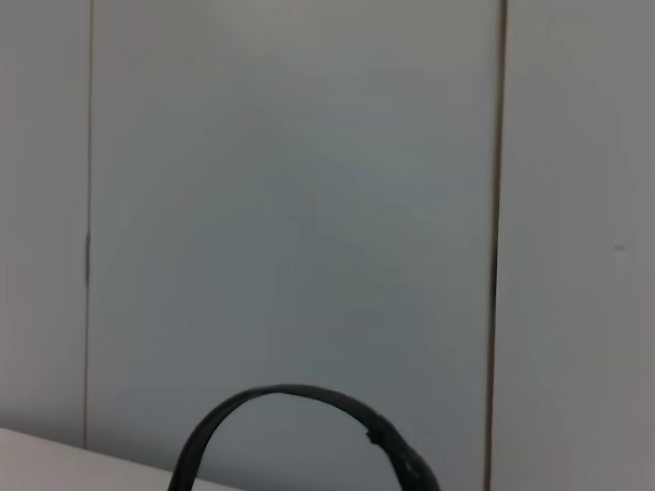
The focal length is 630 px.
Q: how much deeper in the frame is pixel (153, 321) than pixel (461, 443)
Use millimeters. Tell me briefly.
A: About 131 mm.
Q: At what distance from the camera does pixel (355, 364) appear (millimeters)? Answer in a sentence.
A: Pixel (355, 364) sits about 501 mm away.
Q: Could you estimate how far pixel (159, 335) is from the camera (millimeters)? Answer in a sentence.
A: It's roughly 592 mm from the lens.
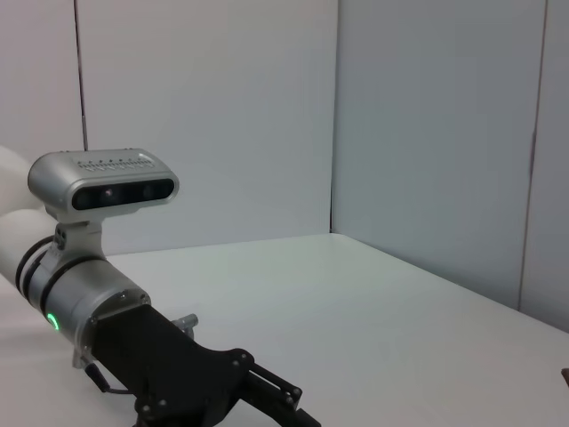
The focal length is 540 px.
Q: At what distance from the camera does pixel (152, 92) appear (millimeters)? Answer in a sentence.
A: Pixel (152, 92) sits about 797 mm away.
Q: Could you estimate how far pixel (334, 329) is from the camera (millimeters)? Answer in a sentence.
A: It's roughly 575 mm from the lens.
